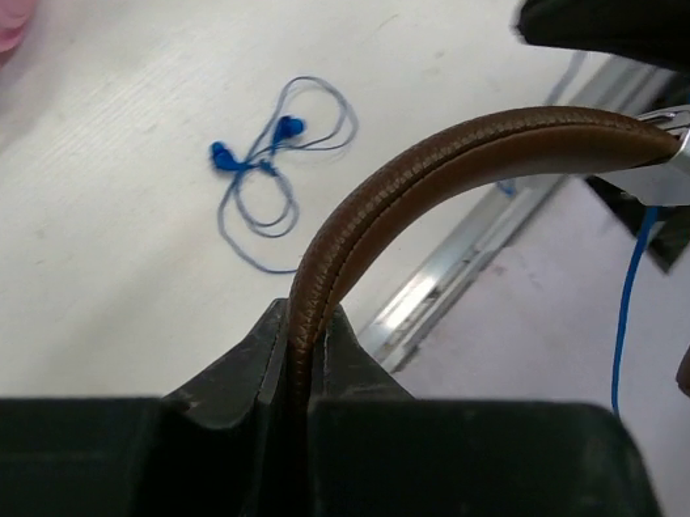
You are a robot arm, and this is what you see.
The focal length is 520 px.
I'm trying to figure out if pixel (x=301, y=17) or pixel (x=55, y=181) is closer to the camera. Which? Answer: pixel (x=55, y=181)
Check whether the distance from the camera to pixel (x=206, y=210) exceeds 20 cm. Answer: Yes
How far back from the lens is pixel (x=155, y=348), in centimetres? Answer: 34.2
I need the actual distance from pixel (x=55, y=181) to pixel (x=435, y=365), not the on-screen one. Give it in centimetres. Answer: 29.8
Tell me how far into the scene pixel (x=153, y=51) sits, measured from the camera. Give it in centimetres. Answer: 36.6
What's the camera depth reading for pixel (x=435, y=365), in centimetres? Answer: 38.6
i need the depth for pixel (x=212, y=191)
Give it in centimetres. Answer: 36.4
